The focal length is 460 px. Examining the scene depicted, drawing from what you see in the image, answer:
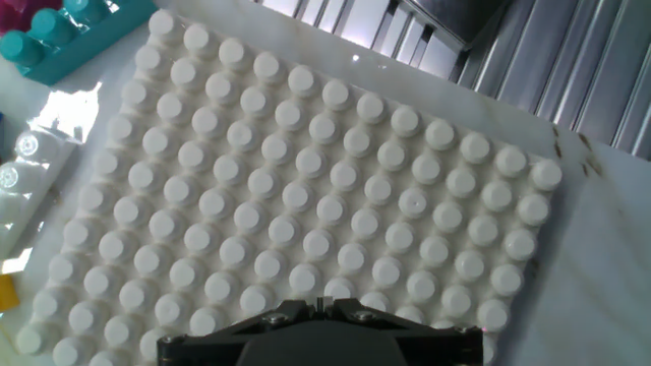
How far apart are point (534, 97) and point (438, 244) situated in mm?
176

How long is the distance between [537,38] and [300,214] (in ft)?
0.92

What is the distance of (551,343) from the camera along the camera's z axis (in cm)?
42.7

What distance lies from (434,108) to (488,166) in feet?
0.25

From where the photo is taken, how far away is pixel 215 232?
1.293 feet

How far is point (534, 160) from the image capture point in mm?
403

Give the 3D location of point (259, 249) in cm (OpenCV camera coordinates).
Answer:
(-5.9, 6.1, 39.6)

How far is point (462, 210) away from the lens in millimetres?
392

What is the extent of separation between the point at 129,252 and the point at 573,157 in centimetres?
40.9

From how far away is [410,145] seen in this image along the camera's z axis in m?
0.40

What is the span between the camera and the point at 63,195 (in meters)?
0.43

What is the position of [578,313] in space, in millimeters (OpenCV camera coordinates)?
(232, 125, 428)

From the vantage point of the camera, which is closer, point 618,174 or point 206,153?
point 206,153

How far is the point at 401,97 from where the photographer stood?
43.3 cm

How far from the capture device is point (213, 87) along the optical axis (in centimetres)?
39.3

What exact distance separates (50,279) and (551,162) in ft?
1.43

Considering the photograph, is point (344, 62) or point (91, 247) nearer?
point (91, 247)

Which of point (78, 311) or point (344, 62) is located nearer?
point (78, 311)

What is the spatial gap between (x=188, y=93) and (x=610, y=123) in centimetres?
39.2

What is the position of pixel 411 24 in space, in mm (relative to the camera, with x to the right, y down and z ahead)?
(79, -147, 439)

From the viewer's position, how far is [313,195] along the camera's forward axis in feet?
1.30
